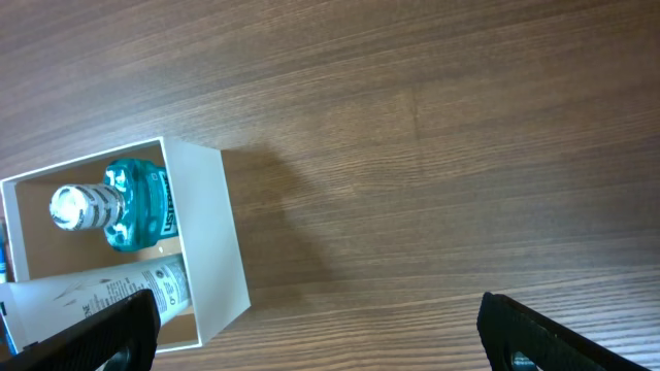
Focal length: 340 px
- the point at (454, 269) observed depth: 34.4 centimeters
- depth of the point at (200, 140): 39.9 centimeters
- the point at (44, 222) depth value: 35.5 centimeters
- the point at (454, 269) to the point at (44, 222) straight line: 43.6 centimeters
